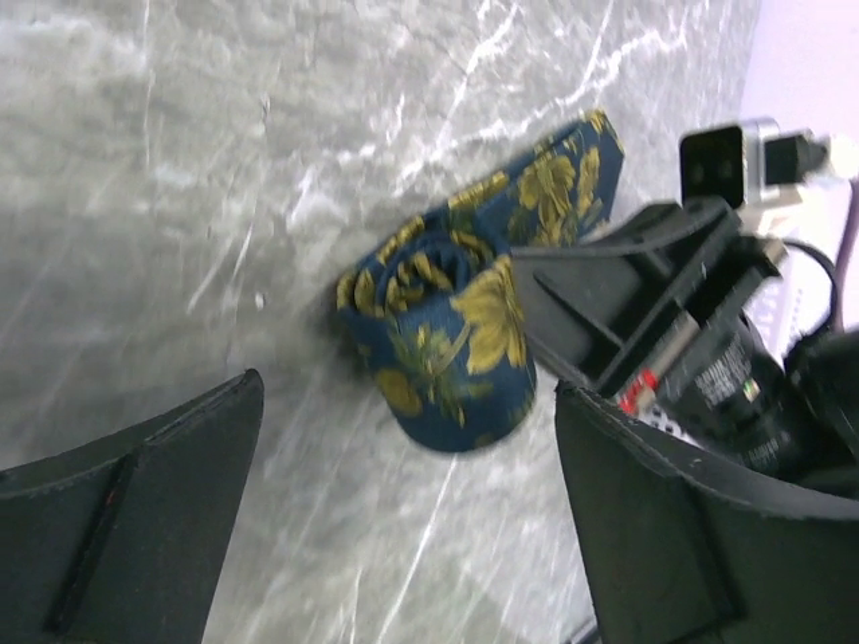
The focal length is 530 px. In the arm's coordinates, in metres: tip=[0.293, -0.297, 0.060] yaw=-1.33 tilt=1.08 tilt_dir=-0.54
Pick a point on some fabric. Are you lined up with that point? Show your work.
Fabric: pixel (427, 305)
Where the gripper would land if lowered vertically: (403, 386)
Error right in the image ≈ 0.005 m
Error up in the image ≈ 0.024 m
Image right, in the arm's axes = (cos(yaw), sin(yaw)) = (cos(-1.33), sin(-1.33)) = (0.238, -0.971)
Image up, in the arm's axes = (-sin(yaw), cos(yaw)) = (0.971, 0.238)
Move = error right × image right + error up × image up = 0.005 × (0.238, -0.971) + 0.024 × (0.971, 0.238) = (0.024, 0.001) m
Target = tip + move = (0.293, -0.297) + (0.024, 0.001) = (0.317, -0.296) m
Length of the move = √(0.024² + 0.001²) = 0.024 m
Lined up (within 0.02 m)? 0.024 ≥ 0.02, so no
